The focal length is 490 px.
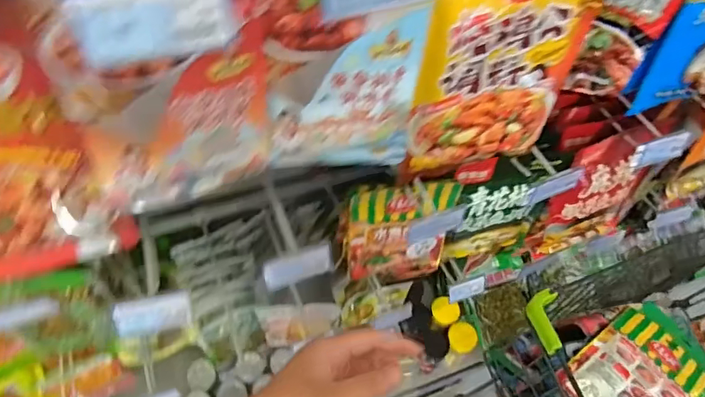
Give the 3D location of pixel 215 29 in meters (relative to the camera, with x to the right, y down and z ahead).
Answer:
(-0.077, -0.094, 0.276)

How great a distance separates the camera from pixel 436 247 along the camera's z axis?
0.816m

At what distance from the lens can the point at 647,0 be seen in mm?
552

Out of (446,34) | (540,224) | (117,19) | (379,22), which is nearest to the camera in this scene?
(117,19)

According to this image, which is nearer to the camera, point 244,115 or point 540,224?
point 244,115

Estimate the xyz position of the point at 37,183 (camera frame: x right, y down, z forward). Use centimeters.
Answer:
(-24.5, -1.2, 37.8)

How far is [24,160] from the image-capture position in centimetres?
36.7

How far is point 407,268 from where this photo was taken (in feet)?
2.756

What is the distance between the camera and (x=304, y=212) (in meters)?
1.114

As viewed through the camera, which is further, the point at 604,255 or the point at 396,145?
the point at 604,255

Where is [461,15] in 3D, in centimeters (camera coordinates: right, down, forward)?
(9.2, -15.3, 41.5)

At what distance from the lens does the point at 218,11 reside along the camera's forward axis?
272 mm

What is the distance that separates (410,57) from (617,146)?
52.2cm

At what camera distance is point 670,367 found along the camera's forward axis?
29.11 inches

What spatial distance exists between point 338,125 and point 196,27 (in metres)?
0.194

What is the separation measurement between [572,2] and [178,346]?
38.99 inches

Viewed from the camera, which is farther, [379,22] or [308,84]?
[308,84]

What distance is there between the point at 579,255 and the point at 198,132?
122.1 cm

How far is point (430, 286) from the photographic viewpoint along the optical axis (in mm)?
1354

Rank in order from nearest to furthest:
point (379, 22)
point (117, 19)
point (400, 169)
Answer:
1. point (117, 19)
2. point (379, 22)
3. point (400, 169)

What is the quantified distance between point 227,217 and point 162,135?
684 mm

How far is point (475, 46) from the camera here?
1.454 feet

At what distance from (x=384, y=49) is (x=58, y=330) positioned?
2.138 ft
